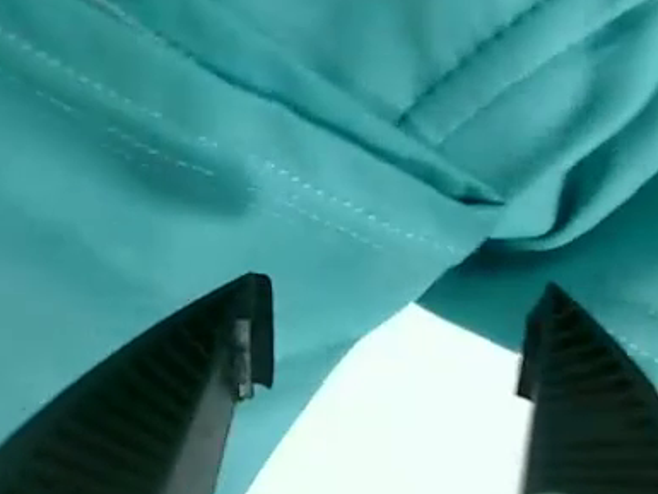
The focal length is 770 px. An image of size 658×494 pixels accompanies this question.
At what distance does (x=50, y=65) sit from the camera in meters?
0.14

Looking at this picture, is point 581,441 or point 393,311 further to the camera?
point 393,311

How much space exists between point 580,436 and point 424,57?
0.07 metres

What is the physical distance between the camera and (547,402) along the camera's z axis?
100 millimetres

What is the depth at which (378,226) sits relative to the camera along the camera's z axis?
0.526 feet

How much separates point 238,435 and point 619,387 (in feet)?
0.38

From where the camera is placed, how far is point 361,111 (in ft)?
0.48

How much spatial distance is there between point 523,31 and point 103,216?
0.09 m

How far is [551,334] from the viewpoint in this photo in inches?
4.46

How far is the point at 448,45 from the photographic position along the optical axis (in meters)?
0.14

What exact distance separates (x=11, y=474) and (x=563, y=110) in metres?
0.11

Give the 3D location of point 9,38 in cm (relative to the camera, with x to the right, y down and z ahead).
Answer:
(-5.9, -3.9, 13.9)

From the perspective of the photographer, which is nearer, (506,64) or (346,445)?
(506,64)

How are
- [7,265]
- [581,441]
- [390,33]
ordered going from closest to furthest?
1. [581,441]
2. [390,33]
3. [7,265]

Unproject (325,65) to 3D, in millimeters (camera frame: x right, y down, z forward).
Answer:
(-1, -34, 142)

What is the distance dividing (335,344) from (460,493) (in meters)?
0.06

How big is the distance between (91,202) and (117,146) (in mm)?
16

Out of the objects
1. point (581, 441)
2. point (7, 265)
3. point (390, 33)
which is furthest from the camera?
point (7, 265)

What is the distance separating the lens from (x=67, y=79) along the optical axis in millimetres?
144

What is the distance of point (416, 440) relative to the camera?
7.80 inches

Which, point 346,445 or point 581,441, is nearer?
point 581,441

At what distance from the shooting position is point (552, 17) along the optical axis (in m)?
0.13

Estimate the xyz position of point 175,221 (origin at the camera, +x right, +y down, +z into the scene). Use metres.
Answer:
(-0.032, -0.005, 0.162)
